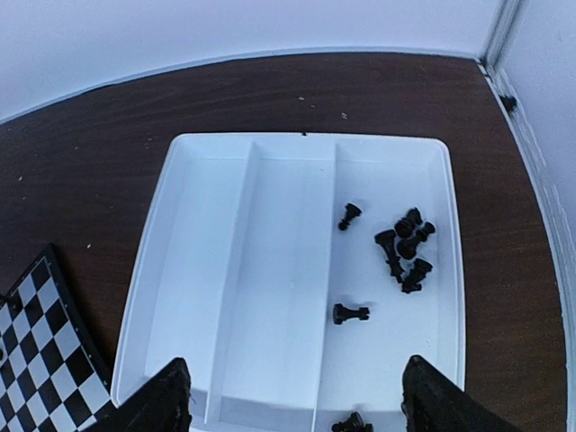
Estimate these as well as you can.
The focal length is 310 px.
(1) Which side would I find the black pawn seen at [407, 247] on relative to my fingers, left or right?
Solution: Right.
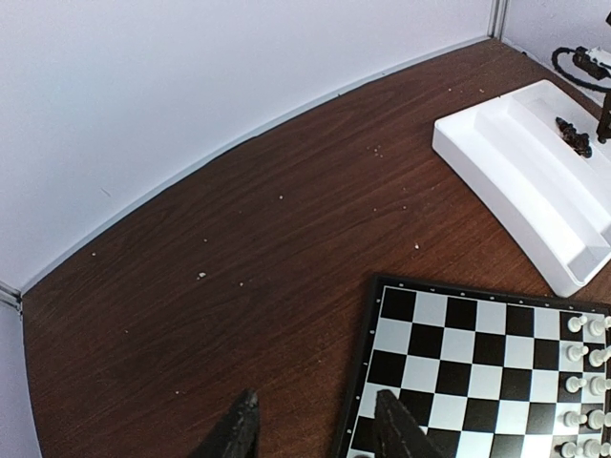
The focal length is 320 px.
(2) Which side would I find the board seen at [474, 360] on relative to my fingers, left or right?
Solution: Right.
